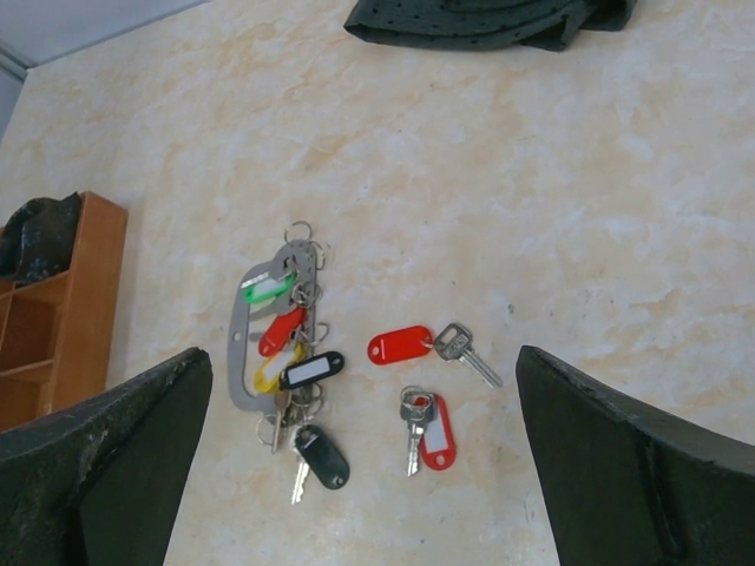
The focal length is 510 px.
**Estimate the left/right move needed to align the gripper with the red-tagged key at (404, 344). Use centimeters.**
Right by 2.2cm

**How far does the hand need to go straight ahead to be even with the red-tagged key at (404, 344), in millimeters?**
~116mm

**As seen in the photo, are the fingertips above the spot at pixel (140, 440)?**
Yes

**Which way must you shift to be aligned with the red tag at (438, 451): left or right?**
Right

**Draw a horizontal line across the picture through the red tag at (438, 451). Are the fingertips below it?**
No

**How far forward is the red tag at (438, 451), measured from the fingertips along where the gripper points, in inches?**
~1.9in

